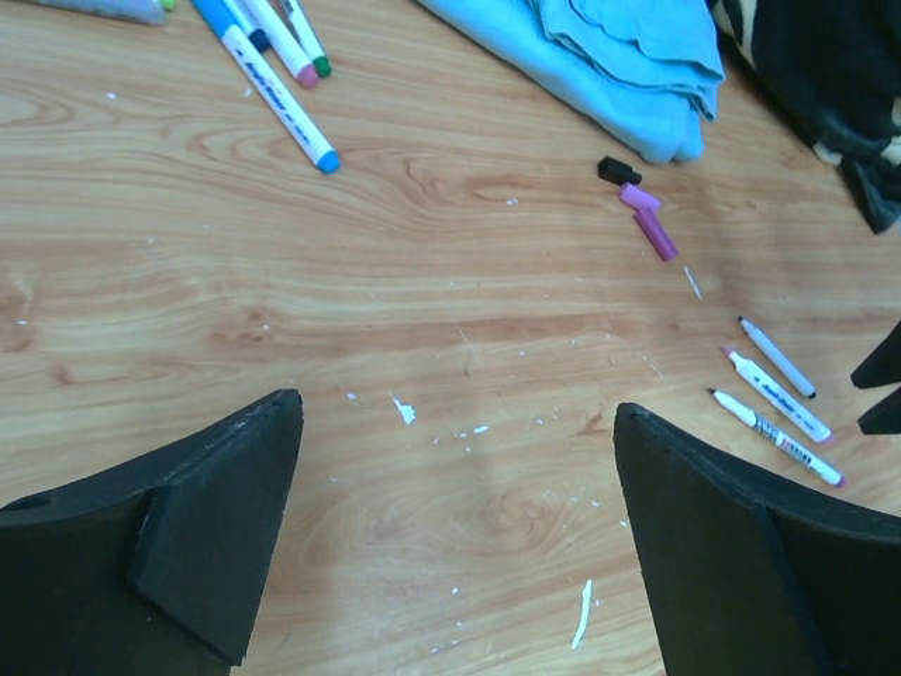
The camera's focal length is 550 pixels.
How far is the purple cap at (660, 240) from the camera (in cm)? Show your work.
Physical size ≈ 4.3 cm
Opposite edges: (639, 209), (672, 258)
Apparent size = sqrt((672 - 639)^2 + (258 - 209)^2) = 59 px
Distance from the camera = focal length * physical size / apparent size = 550 * 4.3 / 59 = 40.1 cm
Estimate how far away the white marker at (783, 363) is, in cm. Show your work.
Physical size ≈ 8.4 cm
Opposite edges: (740, 317), (813, 396)
Apparent size = sqrt((813 - 740)^2 + (396 - 317)^2) = 108 px
Distance from the camera = focal length * physical size / apparent size = 550 * 8.4 / 108 = 42.8 cm
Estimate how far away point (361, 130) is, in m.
0.319
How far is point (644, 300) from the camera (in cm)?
37.7
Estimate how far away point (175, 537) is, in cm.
8.4
